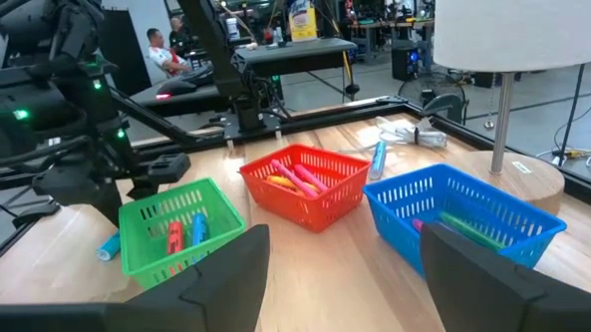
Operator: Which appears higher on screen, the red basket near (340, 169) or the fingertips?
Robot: the red basket near (340, 169)
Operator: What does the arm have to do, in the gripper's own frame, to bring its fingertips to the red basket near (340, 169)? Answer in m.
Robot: 0.023 to the right, 0.088 down, 0.334 forward
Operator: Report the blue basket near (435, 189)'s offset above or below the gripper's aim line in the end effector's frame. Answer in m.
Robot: 0.089 down
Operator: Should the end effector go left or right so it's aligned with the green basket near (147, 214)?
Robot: left
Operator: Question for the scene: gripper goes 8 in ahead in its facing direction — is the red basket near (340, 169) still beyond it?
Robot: yes
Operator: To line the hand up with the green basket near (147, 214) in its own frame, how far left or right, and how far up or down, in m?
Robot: 0.223 to the left, 0.125 down
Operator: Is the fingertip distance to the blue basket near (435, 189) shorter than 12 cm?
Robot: no
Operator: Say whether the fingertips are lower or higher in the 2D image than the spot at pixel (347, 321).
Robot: higher
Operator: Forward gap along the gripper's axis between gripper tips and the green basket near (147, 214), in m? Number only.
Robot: 0.268
